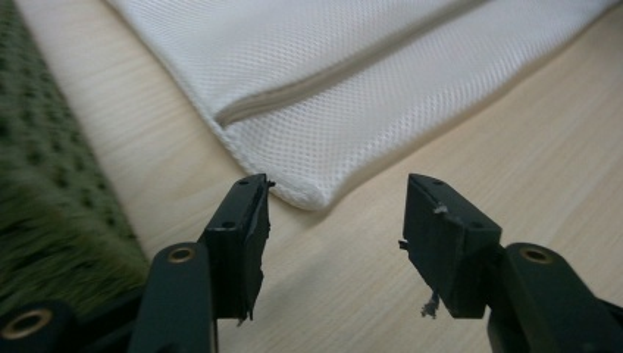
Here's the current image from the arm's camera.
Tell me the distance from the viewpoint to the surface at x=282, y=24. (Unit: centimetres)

Approximately 24.2 cm.

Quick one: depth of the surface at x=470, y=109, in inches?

Approximately 7.6 in.

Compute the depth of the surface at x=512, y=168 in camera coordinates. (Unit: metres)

Approximately 0.166 m.

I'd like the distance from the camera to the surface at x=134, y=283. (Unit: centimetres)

Approximately 10.0 cm.

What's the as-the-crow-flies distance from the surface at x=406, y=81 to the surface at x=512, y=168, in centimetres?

Approximately 8.2 cm.

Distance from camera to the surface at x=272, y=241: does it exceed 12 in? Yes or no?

No.

